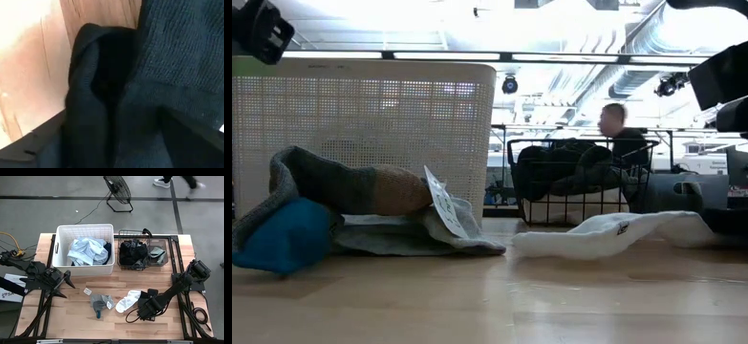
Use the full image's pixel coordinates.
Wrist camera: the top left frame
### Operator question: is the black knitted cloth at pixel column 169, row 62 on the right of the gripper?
Yes.

